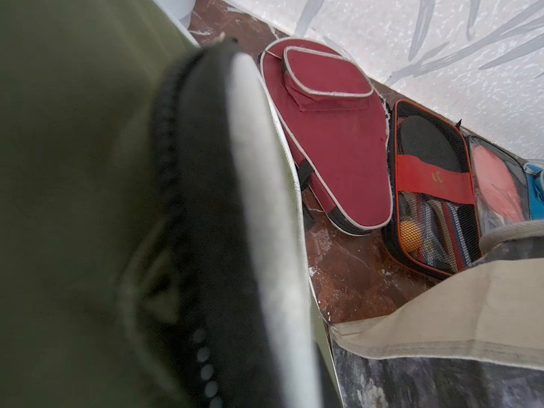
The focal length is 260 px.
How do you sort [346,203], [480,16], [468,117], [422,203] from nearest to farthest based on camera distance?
[346,203]
[422,203]
[480,16]
[468,117]

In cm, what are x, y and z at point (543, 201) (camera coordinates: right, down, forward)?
(55.9, -0.4, 48.6)

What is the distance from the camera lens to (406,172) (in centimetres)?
36.2

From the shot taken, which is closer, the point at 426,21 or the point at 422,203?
the point at 422,203

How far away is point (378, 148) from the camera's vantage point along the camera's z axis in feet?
1.150

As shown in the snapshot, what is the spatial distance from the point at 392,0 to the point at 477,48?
0.187 meters

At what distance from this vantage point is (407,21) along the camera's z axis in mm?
420

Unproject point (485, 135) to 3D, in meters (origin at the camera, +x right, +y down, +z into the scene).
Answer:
(0.526, -0.157, 0.595)

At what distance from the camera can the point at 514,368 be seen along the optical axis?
13.7cm

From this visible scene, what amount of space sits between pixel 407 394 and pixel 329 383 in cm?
18.4

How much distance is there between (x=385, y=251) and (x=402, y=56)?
35.5 cm

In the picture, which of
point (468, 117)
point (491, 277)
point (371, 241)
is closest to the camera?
point (491, 277)

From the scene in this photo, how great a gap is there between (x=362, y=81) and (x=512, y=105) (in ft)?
1.353

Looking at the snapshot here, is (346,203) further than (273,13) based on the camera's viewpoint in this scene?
No

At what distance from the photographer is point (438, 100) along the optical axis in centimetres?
53.2

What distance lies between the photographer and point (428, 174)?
1.249ft

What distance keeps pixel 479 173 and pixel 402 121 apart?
18.7cm

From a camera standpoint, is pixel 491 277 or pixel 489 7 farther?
pixel 489 7

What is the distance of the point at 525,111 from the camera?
0.525m

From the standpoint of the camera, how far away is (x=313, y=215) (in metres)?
0.322

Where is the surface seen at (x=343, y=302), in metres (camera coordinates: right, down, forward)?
(0.084, 0.108, 0.291)

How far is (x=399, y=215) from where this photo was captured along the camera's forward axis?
33.5 cm

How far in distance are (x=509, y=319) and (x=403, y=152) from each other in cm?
27.6
